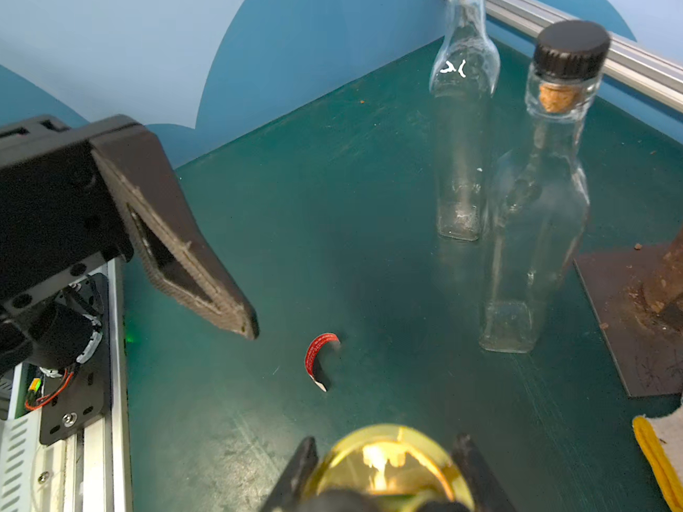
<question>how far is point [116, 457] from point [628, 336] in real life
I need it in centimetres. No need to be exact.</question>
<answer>Approximately 52 cm.</answer>
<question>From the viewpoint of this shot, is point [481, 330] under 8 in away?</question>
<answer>No.</answer>
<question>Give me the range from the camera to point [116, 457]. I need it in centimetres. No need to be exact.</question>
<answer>Approximately 39 cm.</answer>
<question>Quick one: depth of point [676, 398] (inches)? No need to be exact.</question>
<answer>Approximately 11 in.</answer>
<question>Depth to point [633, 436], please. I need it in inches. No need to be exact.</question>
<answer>Approximately 11 in.</answer>
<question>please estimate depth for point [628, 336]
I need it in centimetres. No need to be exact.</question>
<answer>Approximately 31 cm.</answer>
